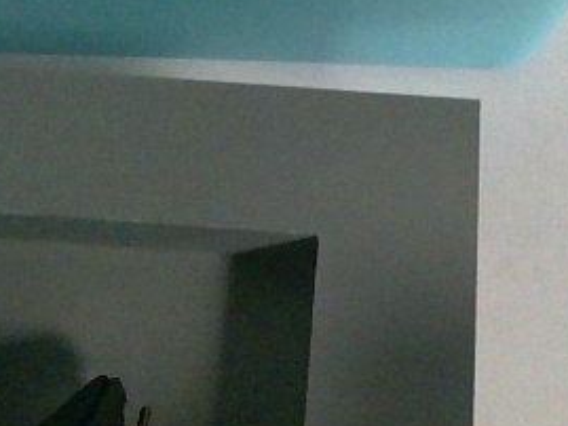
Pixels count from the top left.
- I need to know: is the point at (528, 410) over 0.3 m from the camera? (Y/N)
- N
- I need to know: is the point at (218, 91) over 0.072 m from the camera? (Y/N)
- Y
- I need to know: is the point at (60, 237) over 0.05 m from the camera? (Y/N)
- Y
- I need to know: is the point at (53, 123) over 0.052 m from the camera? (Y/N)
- Y
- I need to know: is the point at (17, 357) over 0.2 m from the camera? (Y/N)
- N
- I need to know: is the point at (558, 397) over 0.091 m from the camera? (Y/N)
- Y
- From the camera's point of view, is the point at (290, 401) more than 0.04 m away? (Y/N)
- Y
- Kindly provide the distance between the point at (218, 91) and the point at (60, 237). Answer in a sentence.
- That's roughly 0.028 m.
